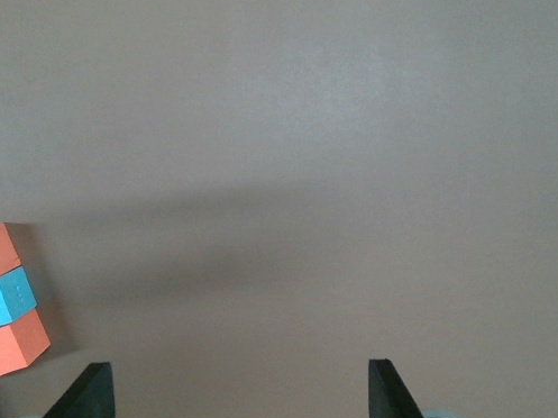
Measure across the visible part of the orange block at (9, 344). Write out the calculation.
Physical span ≈ 5.8 cm
Endpoints: (2, 327), (20, 369)
Span in pixels = √((20 − 2)² + (369 − 327)²) = 46 px
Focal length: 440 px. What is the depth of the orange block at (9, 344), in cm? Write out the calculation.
Depth = focal length × physical span / span in pixels = 440 × 5.8 / 46 = 55.5 cm
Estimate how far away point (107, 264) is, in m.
0.589
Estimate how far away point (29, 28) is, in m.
0.541
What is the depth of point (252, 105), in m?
0.557
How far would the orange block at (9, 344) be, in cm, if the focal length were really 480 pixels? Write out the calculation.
Depth = focal length × physical span / span in pixels = 480 × 5.8 / 46 = 60.5 cm
